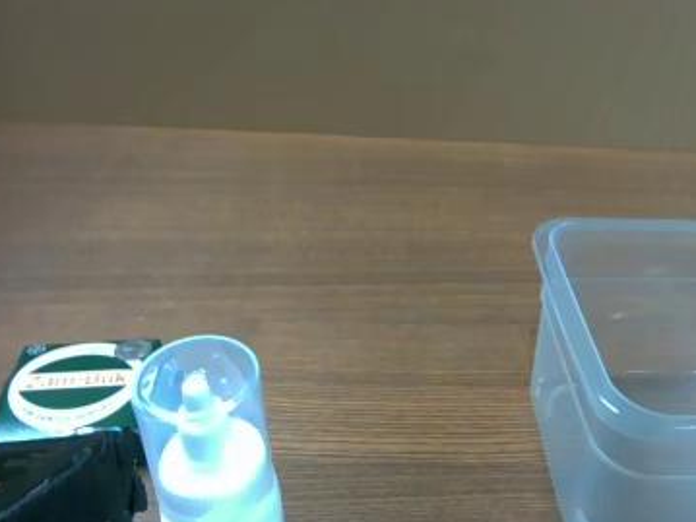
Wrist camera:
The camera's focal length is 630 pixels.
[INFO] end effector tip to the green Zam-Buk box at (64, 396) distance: 25.4 centimeters.
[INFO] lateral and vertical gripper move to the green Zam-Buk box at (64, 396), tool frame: Left by 17.0 centimeters, then down by 11.4 centimeters.
